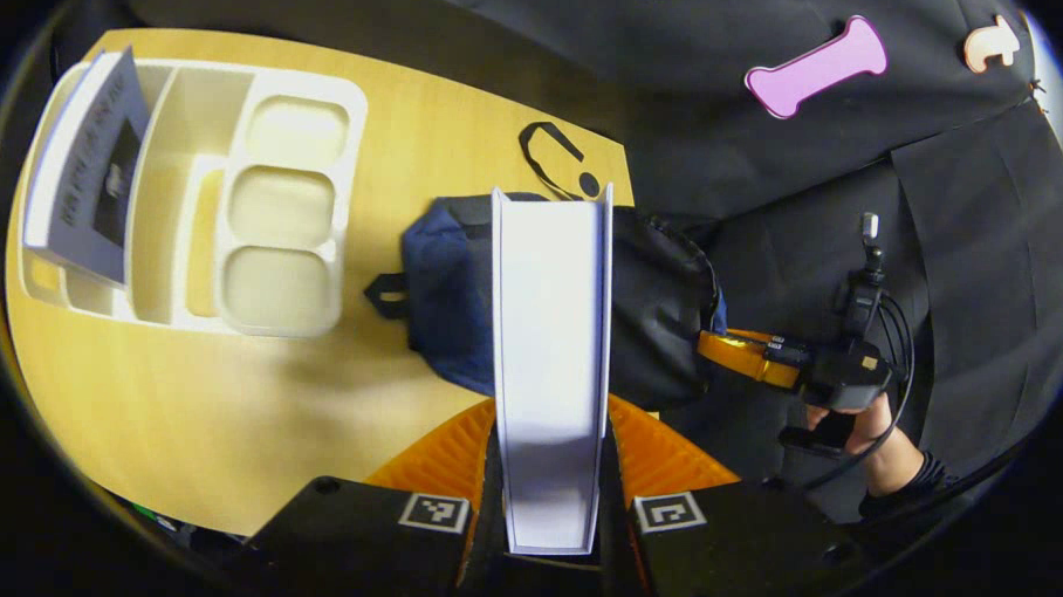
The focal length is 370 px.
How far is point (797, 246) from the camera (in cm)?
78.6
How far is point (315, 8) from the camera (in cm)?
33.7
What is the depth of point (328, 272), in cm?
25.9
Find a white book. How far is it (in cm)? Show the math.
Location: (551, 234)
Endpoints: (494, 369), (607, 369)
Apparent span = 607 − 494 = 113 px
True span ≈ 3.6 cm
Depth = focal length × true span ÷ apparent span = 370 × 3.6 ÷ 113 = 11.8 cm
